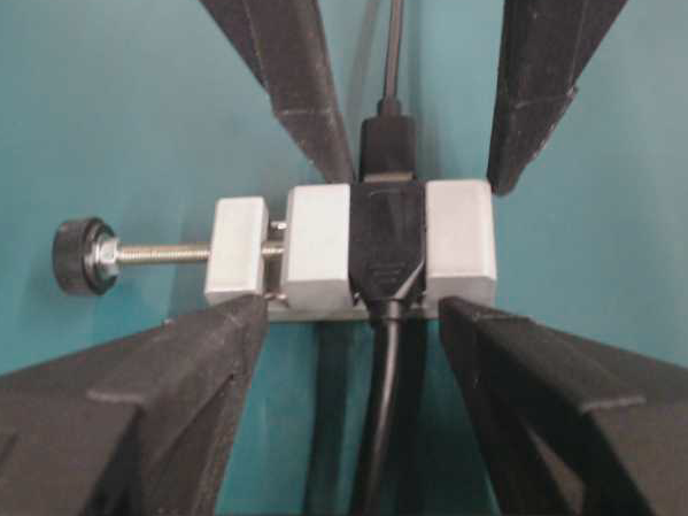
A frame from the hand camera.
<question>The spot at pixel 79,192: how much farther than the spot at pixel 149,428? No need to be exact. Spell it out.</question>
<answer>ten centimetres</answer>
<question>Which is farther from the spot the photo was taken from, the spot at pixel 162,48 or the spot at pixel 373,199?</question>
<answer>the spot at pixel 162,48</answer>
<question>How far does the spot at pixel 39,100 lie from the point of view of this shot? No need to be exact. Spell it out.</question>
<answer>twenty-one centimetres</answer>
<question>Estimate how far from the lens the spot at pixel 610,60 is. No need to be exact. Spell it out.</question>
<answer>nineteen centimetres</answer>
